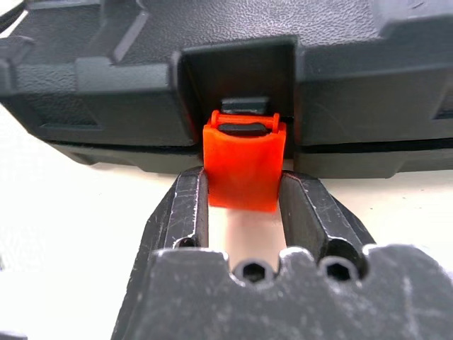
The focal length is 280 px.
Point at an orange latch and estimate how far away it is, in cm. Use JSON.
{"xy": [243, 164], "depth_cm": 9.5}
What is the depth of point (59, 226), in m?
0.14
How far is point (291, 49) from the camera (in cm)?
7.5
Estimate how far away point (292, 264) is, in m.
0.05
